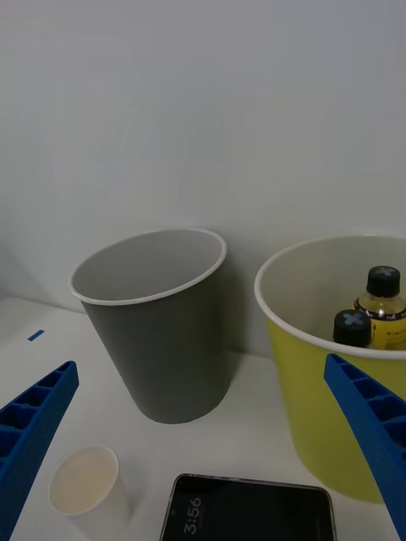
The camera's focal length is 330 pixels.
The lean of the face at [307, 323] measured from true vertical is 12 deg.
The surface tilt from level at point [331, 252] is 79 deg.
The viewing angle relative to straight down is 63 deg.
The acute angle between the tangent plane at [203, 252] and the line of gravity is 19 deg.
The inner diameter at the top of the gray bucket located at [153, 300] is 0.196m.
